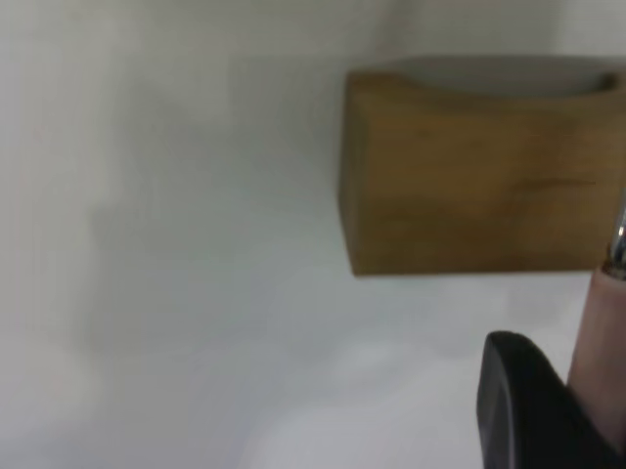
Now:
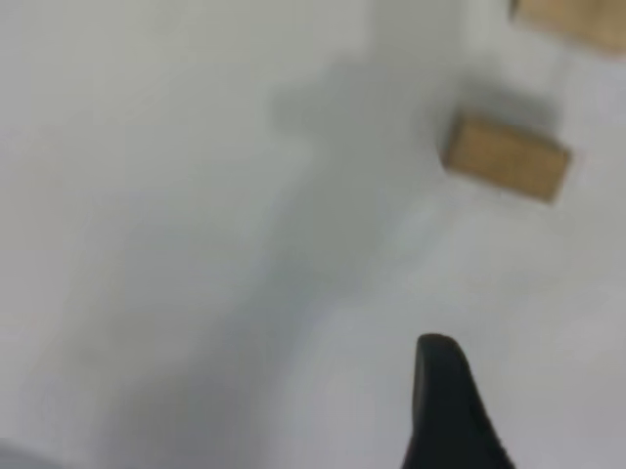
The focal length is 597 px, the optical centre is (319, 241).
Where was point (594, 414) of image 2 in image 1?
out of view
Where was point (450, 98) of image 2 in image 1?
[287, 26]
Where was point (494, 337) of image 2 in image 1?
out of view
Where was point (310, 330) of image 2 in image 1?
out of view
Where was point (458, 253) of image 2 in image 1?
[429, 366]
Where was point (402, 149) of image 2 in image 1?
[214, 199]
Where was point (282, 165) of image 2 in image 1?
out of view
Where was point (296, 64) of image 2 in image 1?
out of view
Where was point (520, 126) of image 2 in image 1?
[508, 47]
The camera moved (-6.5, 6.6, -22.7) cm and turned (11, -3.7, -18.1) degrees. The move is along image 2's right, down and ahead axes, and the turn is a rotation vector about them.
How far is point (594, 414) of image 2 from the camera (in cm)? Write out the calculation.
Match in image 1: out of view, so can't triangulate
Estimated depth ≈ 40.3 cm
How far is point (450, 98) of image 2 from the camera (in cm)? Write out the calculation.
Match in image 1: (287, 26)
Lens distortion: small
Without the rotation = (287, 26) rotated by (-11, 3.7, 18.1) degrees = (373, 153)
Shift in x = 373 - 450 = -77 px
Pixels from centre = 373 - 319 = 54 px
Depth = (focal length · move right - pixels from centre · move ahead) / shift = (597 · (-6.5) - 54 · (-22.7)) / (-77) = (-3880.5 - (-1225.8)) / (-77) = -2654.7 / (-77) = 34.5 cm
